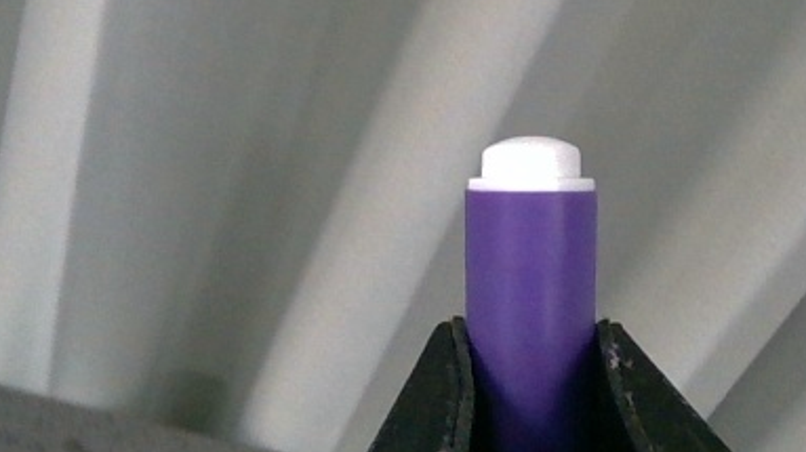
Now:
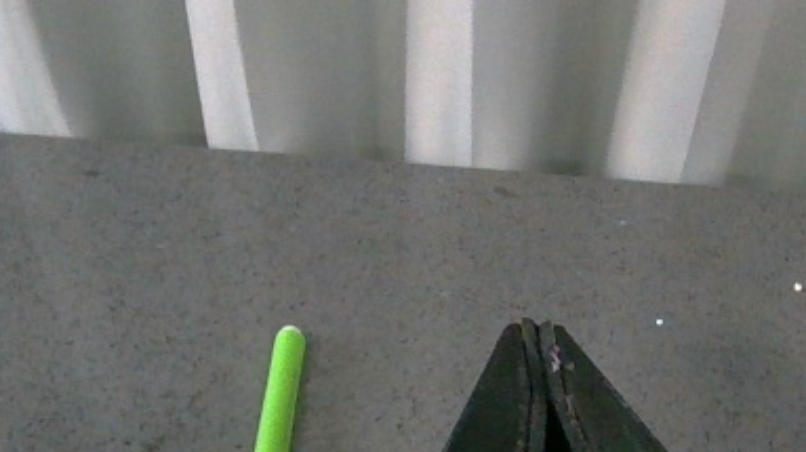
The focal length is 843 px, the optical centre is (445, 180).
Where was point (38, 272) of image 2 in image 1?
out of view
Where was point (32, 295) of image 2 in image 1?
out of view
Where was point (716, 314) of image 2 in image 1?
out of view
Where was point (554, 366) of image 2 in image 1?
on the gripper
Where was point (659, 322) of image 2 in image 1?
out of view
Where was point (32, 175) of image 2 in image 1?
out of view
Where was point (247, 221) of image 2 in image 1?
out of view
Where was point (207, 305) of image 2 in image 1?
out of view
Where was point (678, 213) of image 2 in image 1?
out of view
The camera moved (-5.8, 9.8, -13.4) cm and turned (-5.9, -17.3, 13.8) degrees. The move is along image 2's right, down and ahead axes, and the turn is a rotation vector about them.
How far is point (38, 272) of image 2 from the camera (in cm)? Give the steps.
Same point in image 1: out of view, so can't triangulate
Depth ≈ 48.8 cm
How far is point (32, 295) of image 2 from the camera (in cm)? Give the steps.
Same point in image 1: out of view, so can't triangulate
Depth ≈ 47.2 cm
